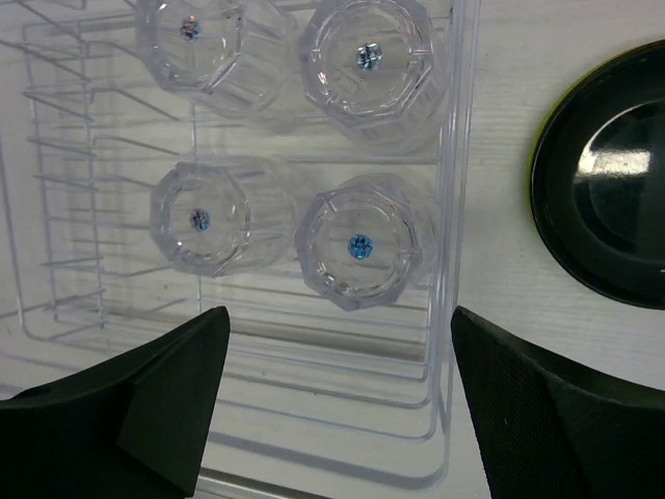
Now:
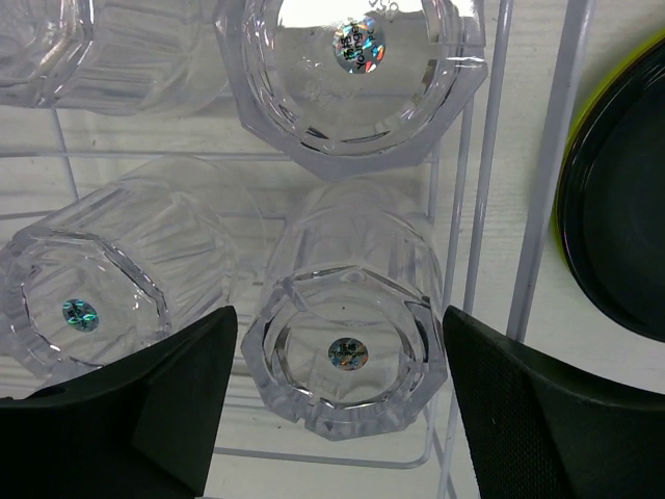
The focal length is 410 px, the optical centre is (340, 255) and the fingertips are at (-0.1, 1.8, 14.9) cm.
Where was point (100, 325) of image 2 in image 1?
[209, 227]
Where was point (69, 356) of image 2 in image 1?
[186, 248]
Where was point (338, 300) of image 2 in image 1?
[356, 208]
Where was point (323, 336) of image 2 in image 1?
[345, 233]
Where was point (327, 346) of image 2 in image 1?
[347, 240]
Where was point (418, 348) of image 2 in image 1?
[406, 240]
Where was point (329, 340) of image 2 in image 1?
[349, 235]
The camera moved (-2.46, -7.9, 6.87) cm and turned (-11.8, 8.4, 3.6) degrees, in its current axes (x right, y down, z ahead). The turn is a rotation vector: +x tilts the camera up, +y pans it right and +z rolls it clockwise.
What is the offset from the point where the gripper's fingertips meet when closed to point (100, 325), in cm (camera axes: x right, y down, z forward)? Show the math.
Same point in image 1: (209, 227)
Lens distortion: small
Without the rotation = (209, 227) rotated by (11.8, -8.4, -3.6) degrees = (128, 146)
Disparity in y = 146 - 325 = -179 px
Pixels from centre = 146 - 255 = -109 px
Depth = (focal length * move down - pixels from centre * move ahead) / disparity = (410 * (-7.9) - (-109) * 6.87) / (-179) = (-3239 - (-748.83)) / (-179) = -2490.17 / (-179) = 13.9 cm
Right of the camera ≈ -8.3 cm
Down from the camera ≈ 2.4 cm
From the fingertips = (right, down, depth) - fingertips = (-8.3, 2.4, 13.9) - (-0.1, 1.8, 14.9) = (-8.2, 0.6, -1.0) cm
Would the fingertips close on that exact spot? no
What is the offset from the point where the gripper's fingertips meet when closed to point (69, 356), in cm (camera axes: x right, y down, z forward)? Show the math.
Same point in image 1: (186, 248)
Lens distortion: small
Without the rotation = (186, 248) rotated by (11.8, -8.4, -3.6) degrees = (105, 171)
Disparity in y = 171 - 356 = -185 px
Pixels from centre = 171 - 255 = -84 px
Depth = (focal length * move down - pixels from centre * move ahead) / disparity = (410 * (-7.9) - (-84) * 6.87) / (-185) = (-3239 - (-577.08)) / (-185) = -2661.92 / (-185) = 14.4 cm
Right of the camera ≈ -9.7 cm
Down from the camera ≈ 3.6 cm
From the fingertips = (right, down, depth) - fingertips = (-9.7, 3.6, 14.4) - (-0.1, 1.8, 14.9) = (-9.6, 1.8, -0.5) cm
Would the fingertips close on that exact spot? no
